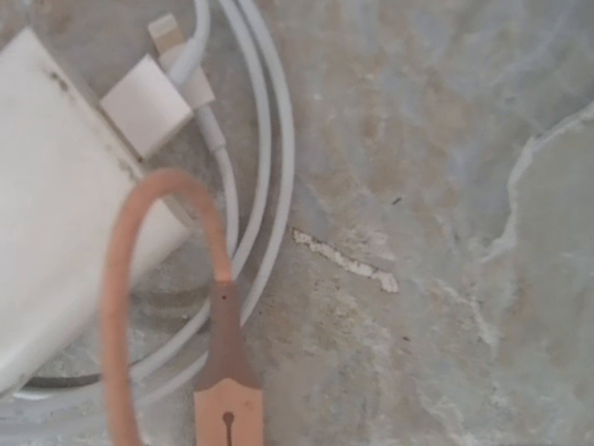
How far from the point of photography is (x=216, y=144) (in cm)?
10.8

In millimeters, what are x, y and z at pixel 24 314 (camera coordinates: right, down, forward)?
(-51, 16, 80)

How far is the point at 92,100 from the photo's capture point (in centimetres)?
8.4

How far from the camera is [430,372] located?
11.5 centimetres

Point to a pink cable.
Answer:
[119,299]

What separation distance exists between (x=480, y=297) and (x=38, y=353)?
0.326ft

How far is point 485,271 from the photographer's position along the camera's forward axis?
0.382 feet

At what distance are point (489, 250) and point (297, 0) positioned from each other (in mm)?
70

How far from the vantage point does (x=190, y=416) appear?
108 mm

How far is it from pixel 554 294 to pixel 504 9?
0.204ft

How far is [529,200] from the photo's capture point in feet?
0.386

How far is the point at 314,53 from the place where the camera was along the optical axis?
11.1 cm

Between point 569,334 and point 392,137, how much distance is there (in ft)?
0.202

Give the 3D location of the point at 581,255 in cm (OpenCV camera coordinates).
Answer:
(6.6, 0.8, 11.9)

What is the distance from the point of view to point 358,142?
0.370 ft
